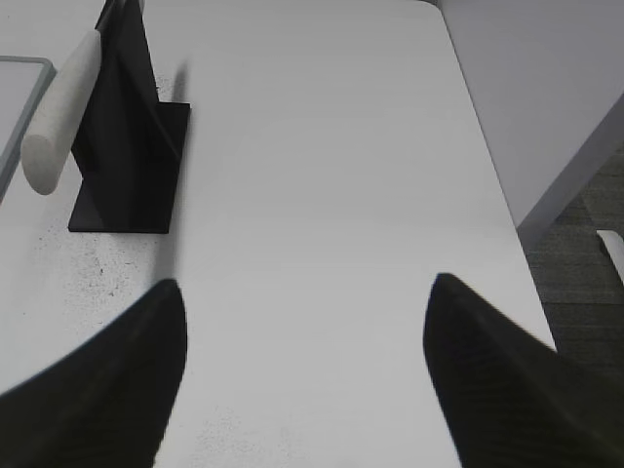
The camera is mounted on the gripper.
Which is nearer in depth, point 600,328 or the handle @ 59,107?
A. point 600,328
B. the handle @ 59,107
B
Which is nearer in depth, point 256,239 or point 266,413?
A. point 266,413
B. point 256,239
A
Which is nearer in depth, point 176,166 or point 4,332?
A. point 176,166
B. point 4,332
B
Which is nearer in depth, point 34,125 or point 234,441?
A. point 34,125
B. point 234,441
A
